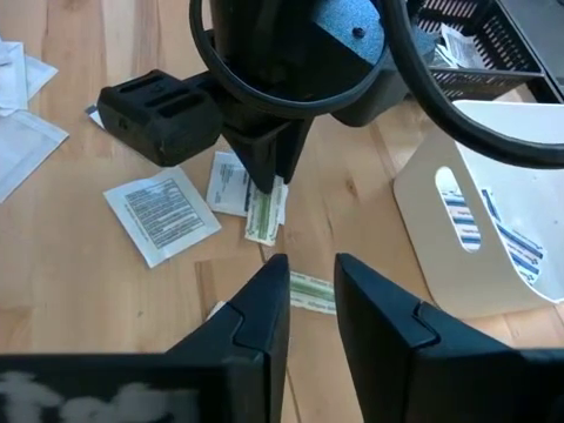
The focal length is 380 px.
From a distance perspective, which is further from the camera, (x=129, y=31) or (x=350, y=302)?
(x=129, y=31)

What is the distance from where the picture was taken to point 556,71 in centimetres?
219.2

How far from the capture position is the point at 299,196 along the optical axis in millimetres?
282

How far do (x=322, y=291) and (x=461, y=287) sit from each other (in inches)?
3.50

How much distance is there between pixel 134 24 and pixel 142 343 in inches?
9.98

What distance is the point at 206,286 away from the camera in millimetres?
234

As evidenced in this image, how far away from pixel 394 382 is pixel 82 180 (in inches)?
9.16

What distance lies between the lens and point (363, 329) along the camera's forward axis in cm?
8.0

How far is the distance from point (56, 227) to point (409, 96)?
1.032ft

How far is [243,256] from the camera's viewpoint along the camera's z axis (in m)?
0.25

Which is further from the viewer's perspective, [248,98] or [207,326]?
[248,98]

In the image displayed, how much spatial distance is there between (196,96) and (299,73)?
0.05 m

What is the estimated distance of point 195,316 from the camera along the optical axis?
22.4 cm

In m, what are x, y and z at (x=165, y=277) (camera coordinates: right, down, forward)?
(-0.070, 0.040, 0.229)

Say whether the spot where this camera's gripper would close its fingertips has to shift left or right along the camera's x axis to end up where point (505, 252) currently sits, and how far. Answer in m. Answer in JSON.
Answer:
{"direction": "right", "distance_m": 0.111}

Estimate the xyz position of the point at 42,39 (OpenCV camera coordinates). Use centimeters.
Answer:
(-17.7, -12.7, 28.0)

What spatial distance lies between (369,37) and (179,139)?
89 mm

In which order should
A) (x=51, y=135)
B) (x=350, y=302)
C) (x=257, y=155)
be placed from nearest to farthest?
(x=350, y=302)
(x=257, y=155)
(x=51, y=135)

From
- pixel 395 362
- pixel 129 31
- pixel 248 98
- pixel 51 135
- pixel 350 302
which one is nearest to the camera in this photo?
pixel 395 362

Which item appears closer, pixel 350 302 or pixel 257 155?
pixel 350 302

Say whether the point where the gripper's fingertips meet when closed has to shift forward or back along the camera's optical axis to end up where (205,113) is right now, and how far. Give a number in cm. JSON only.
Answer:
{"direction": "forward", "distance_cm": 5.6}

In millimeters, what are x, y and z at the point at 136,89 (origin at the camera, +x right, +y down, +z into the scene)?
(-64, -53, 168)

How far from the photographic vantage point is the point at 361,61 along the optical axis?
157 millimetres

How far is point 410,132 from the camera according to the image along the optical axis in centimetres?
34.8

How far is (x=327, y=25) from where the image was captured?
161 millimetres

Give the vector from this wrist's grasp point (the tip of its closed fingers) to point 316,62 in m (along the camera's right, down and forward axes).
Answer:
(0.005, -0.085, 0.063)

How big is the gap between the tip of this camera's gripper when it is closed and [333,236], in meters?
0.17
